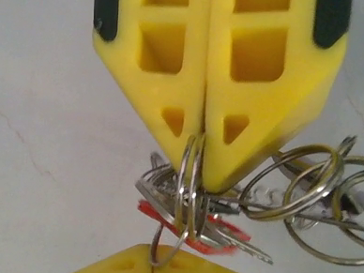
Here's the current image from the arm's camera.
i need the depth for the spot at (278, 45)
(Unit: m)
0.074 metres
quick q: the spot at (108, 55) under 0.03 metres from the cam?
no
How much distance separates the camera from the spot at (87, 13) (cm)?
38.4 centimetres
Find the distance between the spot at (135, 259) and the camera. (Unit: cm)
8.2 centimetres
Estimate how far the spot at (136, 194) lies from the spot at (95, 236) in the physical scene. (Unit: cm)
5.2 centimetres
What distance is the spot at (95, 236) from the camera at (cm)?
31.2 centimetres
